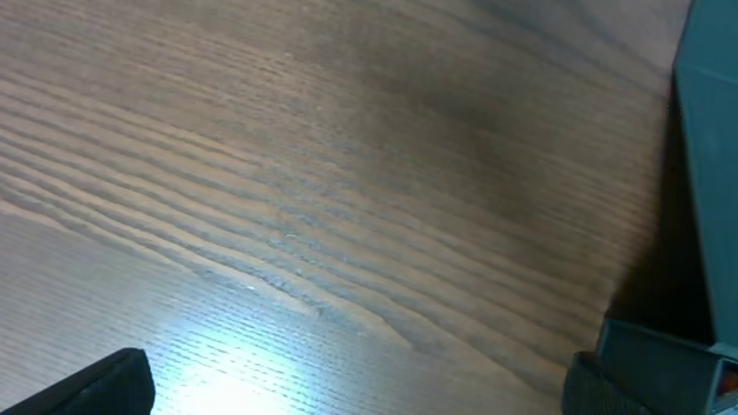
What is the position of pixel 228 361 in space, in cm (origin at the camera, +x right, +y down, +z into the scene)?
(-8.4, 9.2, 26.2)

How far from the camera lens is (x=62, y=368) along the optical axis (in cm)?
25.5

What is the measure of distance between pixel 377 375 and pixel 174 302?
129 mm

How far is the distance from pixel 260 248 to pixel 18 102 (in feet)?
0.563

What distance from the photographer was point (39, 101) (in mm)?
264

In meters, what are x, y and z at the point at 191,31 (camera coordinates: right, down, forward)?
(-0.110, -0.108, 0.272)

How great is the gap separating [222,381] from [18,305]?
13.0cm

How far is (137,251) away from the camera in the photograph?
26.2 cm

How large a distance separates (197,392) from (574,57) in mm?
310

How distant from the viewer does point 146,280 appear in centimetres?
26.1

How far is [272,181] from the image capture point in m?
0.270

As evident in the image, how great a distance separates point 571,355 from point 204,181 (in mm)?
247

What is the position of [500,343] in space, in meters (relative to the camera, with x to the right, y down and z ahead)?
(0.079, 0.083, 0.273)

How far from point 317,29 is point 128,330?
0.215 m

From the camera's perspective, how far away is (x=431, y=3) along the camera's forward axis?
11.14 inches

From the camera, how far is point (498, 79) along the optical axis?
0.927 feet

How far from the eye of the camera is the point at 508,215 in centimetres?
27.8

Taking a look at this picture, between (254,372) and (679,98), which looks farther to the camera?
(679,98)

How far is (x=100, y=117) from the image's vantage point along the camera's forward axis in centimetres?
26.5
